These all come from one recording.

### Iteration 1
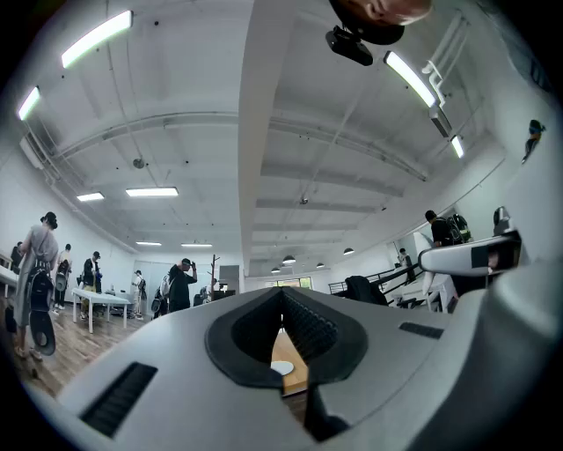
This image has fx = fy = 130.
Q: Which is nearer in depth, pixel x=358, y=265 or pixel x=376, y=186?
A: pixel x=376, y=186
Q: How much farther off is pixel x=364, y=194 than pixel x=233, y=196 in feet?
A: 2 feet

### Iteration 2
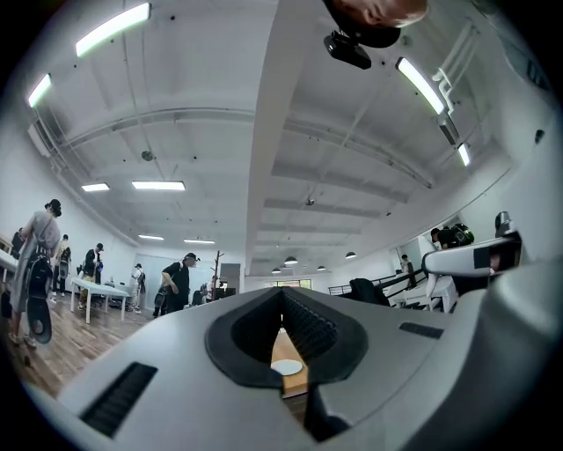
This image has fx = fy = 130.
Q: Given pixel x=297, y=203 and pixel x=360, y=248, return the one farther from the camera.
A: pixel x=360, y=248
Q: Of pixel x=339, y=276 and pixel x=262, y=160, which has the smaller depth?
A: pixel x=262, y=160
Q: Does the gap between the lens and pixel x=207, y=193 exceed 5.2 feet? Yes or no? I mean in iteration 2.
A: yes
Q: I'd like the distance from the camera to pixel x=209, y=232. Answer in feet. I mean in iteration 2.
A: 19 feet
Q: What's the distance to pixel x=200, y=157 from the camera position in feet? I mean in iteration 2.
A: 8 feet
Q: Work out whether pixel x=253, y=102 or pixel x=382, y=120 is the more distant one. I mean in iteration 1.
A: pixel x=382, y=120
